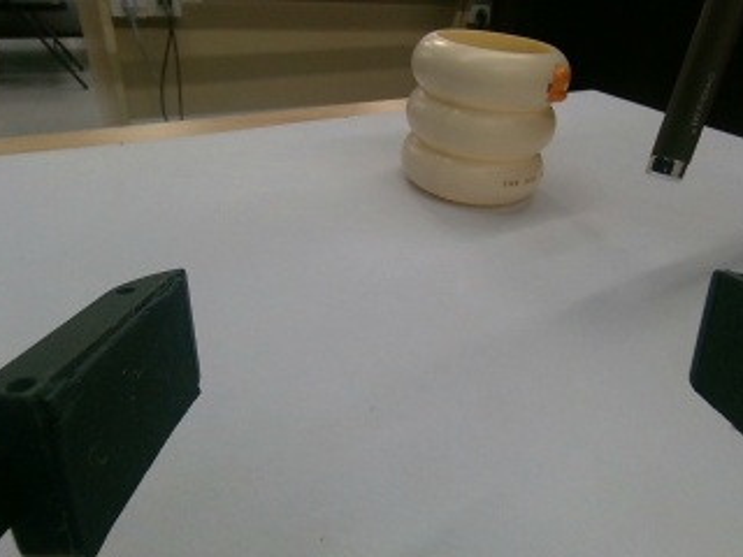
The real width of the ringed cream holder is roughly 98 millimeters.
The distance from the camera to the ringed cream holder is 297 millimeters.
